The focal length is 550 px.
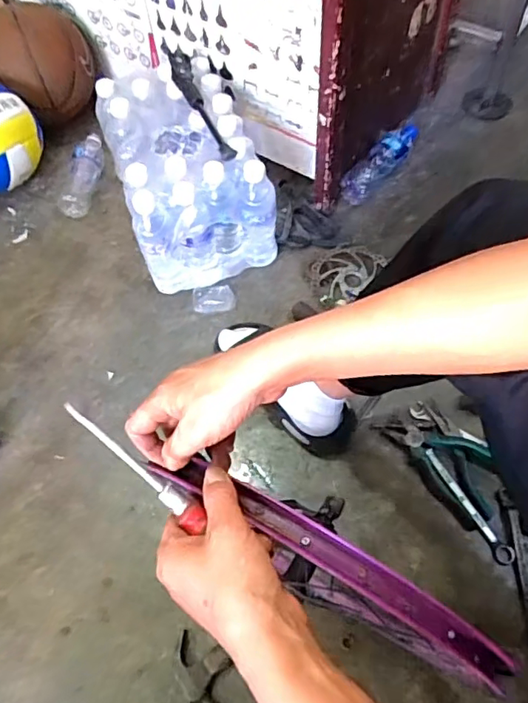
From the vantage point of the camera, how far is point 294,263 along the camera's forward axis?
3.383 ft

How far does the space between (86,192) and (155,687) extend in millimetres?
909

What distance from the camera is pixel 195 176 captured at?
0.885 m

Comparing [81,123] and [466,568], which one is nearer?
[466,568]

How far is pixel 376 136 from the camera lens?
1220 mm

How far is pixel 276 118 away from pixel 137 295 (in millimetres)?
436

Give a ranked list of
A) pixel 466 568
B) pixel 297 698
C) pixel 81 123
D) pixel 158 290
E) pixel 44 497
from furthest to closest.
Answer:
pixel 81 123
pixel 158 290
pixel 44 497
pixel 466 568
pixel 297 698

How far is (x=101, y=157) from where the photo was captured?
3.764ft

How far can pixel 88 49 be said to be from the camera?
1199mm

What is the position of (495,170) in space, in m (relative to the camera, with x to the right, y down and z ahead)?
(0.494, -0.387, 1.175)

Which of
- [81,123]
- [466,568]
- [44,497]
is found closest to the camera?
[466,568]

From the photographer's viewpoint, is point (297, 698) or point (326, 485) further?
point (326, 485)

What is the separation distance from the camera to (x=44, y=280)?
41.53 inches

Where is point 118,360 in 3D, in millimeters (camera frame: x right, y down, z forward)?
(-254, 16, 961)

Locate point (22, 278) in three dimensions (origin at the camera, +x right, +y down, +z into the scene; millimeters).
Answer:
(-466, -140, 1060)

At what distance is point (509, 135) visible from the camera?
1.209 meters

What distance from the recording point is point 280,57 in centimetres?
94.7

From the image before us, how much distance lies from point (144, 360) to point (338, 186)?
508 millimetres

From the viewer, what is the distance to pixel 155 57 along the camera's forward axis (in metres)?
1.140

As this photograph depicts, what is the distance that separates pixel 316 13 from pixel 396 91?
33.5 centimetres

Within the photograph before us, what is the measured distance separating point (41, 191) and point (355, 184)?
66.3 centimetres

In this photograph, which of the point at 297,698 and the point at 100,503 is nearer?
the point at 297,698

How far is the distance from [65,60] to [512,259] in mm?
1105
